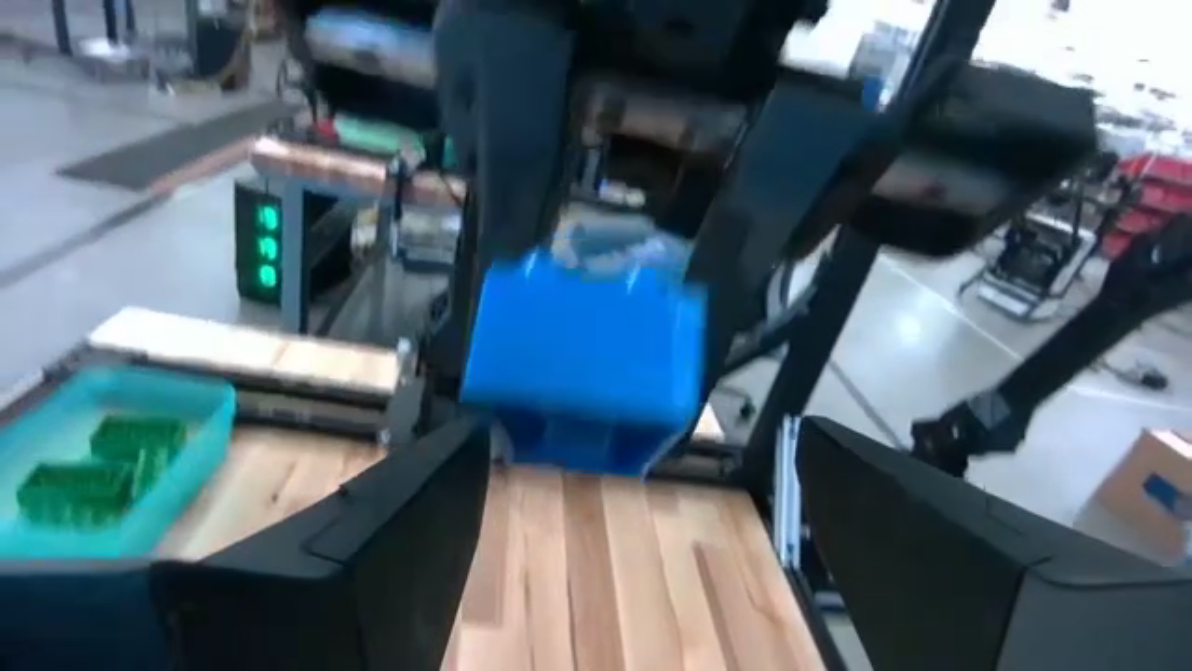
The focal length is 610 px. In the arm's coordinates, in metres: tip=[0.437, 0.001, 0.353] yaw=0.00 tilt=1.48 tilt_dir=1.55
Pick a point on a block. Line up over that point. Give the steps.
Block: at (587, 355)
Going straight down, the gripper lands at: (656, 446)
Error right in the image ≈ -0.016 m
Error up in the image ≈ -0.010 m, after correcting for the viewing angle (in raw pixels, the point is above the landing spot)
Image right, in the arm's axes = (cos(yaw), sin(yaw)) = (cos(0.00), sin(0.00)) = (1.000, 0.000)
Image up, in the arm's axes = (-sin(yaw), cos(yaw)) = (0.000, 1.000)
Move = error right × image right + error up × image up = -0.016 × (1.000, 0.000) + (-0.010) × (0.000, 1.000) = (-0.016, -0.010) m
Target = tip + move = (0.437, 0.001) + (-0.016, -0.010) = (0.421, -0.009) m
Distance to move = √((-0.016)² + (-0.010)²) = 0.019 m
Lined up to begin with (within 0.02 m)? 0.019 < 0.02, so yes
